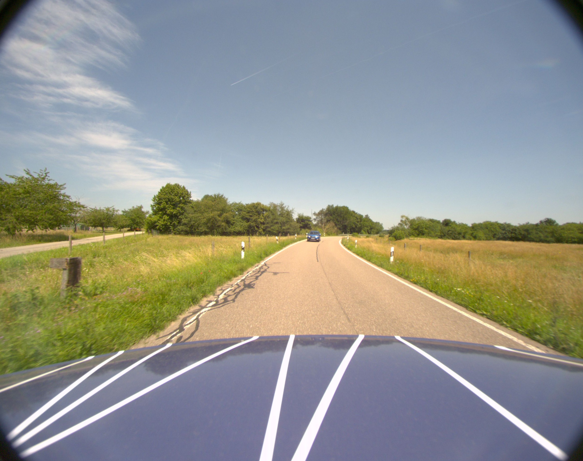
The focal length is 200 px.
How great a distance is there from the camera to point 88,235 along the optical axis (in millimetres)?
31495

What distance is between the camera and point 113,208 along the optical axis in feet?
154

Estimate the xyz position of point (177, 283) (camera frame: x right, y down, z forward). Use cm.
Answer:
(-344, 150, 610)

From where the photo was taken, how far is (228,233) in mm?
52329

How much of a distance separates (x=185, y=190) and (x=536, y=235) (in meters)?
117

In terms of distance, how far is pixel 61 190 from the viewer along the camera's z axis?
23199 mm

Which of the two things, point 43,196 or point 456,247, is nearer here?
point 43,196

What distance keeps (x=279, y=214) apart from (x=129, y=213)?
158 feet

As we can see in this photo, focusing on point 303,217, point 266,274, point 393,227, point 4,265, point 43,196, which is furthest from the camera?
point 393,227

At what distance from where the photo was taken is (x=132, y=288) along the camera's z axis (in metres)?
5.37

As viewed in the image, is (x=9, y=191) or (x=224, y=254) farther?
(x=9, y=191)

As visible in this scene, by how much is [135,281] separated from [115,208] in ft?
180

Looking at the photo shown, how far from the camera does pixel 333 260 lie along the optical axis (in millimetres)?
11608

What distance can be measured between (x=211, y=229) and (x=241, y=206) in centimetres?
1099

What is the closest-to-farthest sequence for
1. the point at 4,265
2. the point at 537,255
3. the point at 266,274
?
the point at 266,274 < the point at 4,265 < the point at 537,255

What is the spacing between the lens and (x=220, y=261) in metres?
9.54

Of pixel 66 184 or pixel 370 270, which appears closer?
pixel 370 270

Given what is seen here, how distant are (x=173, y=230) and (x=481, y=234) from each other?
346 feet

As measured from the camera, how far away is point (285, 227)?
187 ft

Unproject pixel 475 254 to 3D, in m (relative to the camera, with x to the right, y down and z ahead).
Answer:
(19.59, 2.29, 21.92)

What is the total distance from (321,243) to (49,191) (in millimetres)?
31844

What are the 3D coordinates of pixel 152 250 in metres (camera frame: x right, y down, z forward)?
(-12.82, 1.60, 18.67)

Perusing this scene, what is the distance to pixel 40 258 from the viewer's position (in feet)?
35.5
